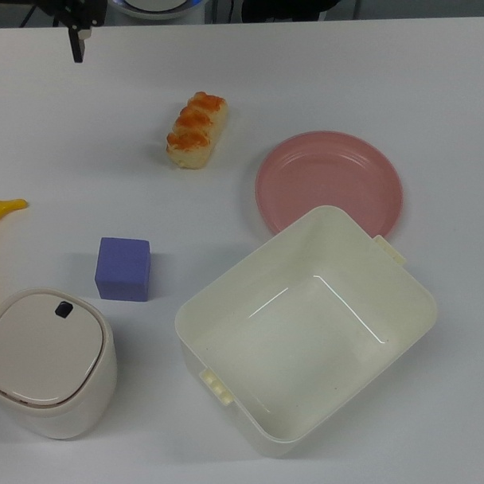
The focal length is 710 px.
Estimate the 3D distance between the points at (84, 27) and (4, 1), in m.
0.068
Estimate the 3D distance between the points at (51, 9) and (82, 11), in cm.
3.0
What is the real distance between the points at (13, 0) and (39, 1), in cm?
2.5
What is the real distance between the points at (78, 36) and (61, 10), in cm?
3.7
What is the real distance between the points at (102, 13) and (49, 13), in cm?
4.4
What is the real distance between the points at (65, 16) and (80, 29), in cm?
1.7
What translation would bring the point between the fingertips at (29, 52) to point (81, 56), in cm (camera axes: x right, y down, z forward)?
4.9, 0.6, -0.6
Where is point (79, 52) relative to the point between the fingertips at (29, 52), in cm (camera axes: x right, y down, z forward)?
4.9, 0.6, -1.8
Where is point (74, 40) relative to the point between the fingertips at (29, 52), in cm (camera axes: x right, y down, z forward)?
4.7, 0.0, -2.8
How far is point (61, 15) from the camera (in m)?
0.599
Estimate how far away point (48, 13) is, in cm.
59.1
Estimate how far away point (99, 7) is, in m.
0.594
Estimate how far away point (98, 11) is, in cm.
59.3
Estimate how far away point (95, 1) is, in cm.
58.4
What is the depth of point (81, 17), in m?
0.607
